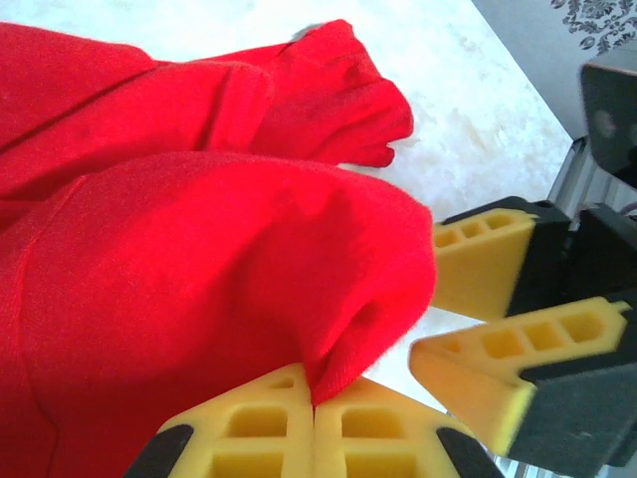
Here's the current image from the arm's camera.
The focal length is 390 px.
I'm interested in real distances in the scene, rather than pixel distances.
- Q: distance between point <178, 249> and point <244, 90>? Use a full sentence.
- Measured point to point, point <178, 249> and point <244, 90> are 8.2 cm apart.
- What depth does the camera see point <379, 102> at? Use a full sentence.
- In this image, the depth of point <379, 102> is roughly 24.6 cm.
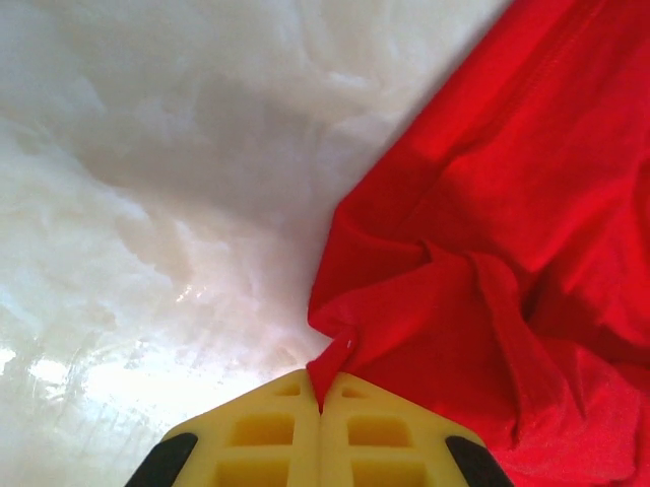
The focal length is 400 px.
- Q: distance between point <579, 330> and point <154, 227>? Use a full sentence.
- Measured point to point, point <579, 330> and point <154, 227> are 20.2 cm apart.
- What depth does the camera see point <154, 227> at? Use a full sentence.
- In this image, the depth of point <154, 227> is roughly 13.1 cm.
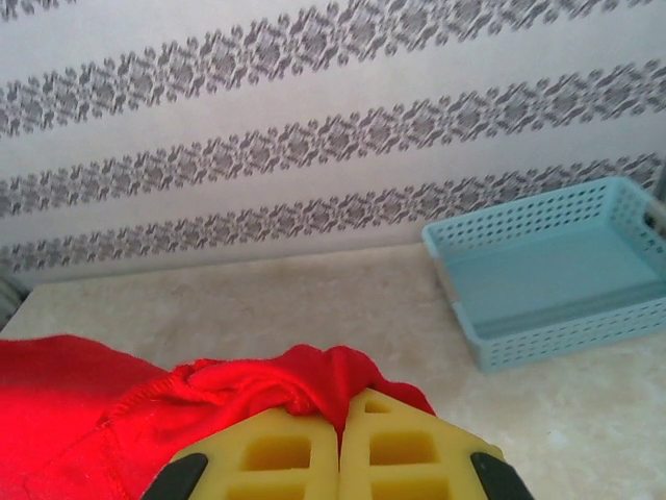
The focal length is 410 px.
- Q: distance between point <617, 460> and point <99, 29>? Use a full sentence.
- Measured point to point, point <617, 460> and point <99, 29> are 75.4 cm apart.
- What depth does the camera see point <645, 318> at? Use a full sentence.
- In this image, the depth of point <645, 318> is roughly 45.5 cm.
